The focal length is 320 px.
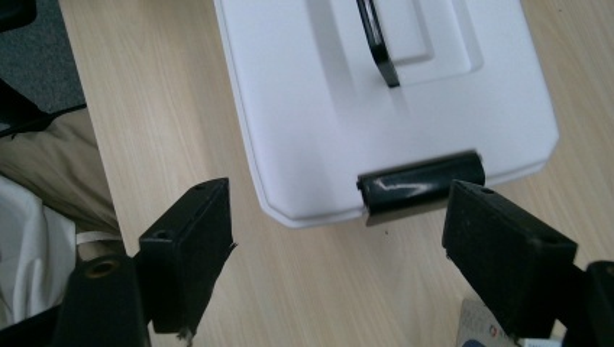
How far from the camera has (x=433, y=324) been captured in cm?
30.5

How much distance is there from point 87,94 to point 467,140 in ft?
1.142

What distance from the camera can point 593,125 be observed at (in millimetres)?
333

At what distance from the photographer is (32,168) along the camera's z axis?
1.245ft

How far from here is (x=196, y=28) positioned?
1.085 feet

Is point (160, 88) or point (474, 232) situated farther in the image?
point (160, 88)

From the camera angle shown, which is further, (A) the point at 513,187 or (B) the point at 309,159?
(A) the point at 513,187

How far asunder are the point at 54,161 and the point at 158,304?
0.416m

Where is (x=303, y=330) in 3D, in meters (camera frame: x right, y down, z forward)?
(-0.003, 0.150, 0.300)

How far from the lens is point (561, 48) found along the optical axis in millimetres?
341

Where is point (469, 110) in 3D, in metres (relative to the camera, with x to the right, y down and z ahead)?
(0.091, -0.035, 0.175)

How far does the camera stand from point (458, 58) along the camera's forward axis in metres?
0.186

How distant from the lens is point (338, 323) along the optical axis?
0.990ft

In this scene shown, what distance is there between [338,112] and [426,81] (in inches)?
2.13

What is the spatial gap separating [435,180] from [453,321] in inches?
8.38

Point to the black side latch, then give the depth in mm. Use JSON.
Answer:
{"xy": [420, 185], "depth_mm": 166}

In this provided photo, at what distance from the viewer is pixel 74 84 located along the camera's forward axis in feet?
3.261

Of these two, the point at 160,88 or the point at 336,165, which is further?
the point at 160,88
